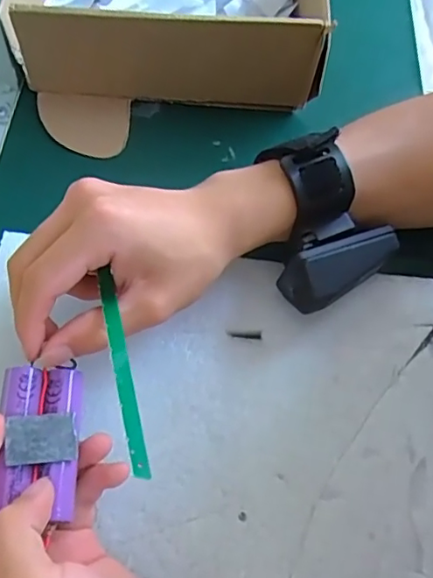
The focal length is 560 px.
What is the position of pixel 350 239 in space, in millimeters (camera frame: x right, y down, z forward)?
(74, -28, 314)

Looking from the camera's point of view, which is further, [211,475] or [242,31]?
[242,31]

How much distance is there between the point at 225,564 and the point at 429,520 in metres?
0.103

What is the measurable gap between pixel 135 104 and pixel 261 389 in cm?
22.4

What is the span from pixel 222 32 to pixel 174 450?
9.78 inches

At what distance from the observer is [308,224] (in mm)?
311

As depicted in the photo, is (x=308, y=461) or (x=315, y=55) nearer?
(x=308, y=461)

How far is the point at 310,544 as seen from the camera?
27.5 cm

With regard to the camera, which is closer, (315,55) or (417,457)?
(417,457)

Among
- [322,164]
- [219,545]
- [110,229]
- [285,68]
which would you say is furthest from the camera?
[285,68]

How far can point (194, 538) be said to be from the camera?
27.2 cm

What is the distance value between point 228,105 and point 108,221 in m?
0.205

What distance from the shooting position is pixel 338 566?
272 millimetres

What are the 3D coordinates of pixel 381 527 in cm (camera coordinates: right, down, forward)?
(8.0, 11.6, 28.1)

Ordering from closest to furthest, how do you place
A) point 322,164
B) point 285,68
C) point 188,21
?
point 322,164
point 188,21
point 285,68

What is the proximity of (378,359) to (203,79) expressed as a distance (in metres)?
0.217

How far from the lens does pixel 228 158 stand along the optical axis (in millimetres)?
388

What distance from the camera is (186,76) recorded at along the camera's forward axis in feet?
1.240

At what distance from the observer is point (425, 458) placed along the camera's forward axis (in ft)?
0.973

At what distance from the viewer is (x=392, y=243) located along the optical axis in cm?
32.7

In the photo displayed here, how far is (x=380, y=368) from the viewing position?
319mm

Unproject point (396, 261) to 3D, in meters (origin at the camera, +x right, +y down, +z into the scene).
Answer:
(0.110, -0.017, 0.350)

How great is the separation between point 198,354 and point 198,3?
275mm
